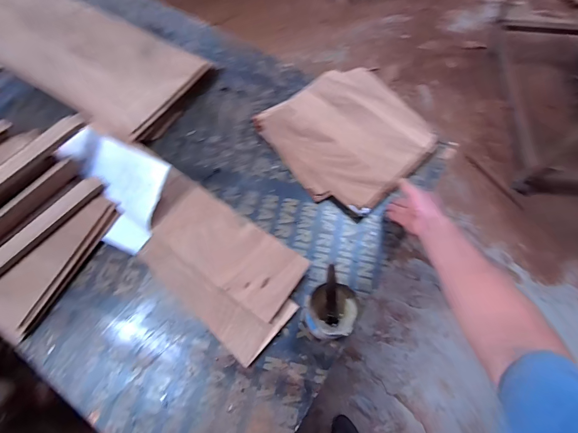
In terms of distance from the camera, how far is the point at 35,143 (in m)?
0.644

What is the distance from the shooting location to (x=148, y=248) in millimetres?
639

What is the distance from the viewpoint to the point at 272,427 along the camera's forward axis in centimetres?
51.4

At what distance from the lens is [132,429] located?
505 mm

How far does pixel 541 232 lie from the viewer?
1.469m

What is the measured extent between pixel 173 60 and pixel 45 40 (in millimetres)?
374

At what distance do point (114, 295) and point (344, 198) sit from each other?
20.24 inches

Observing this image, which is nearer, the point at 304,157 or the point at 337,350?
the point at 337,350

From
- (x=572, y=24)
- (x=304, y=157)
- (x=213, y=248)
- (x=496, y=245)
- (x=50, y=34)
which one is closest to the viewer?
(x=213, y=248)

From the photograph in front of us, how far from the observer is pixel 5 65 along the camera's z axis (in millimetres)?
827

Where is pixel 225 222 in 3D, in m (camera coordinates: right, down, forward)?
(-0.133, 0.011, 0.644)

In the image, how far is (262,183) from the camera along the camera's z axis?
726 mm

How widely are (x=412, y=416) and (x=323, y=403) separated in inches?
13.22

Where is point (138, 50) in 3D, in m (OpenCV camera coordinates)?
(-0.417, -0.461, 0.852)

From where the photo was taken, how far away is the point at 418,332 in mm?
1280

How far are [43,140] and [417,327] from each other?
4.539 ft

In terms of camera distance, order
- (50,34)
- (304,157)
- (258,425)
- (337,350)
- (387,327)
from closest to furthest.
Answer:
(258,425), (337,350), (304,157), (50,34), (387,327)

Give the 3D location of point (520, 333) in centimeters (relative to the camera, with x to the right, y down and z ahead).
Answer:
(26.0, 13.1, 34.5)

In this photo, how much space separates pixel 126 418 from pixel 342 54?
1960mm

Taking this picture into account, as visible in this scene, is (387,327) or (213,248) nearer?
(213,248)

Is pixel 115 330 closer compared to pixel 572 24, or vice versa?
pixel 115 330

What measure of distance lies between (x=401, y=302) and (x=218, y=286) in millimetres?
996

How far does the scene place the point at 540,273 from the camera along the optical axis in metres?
1.371
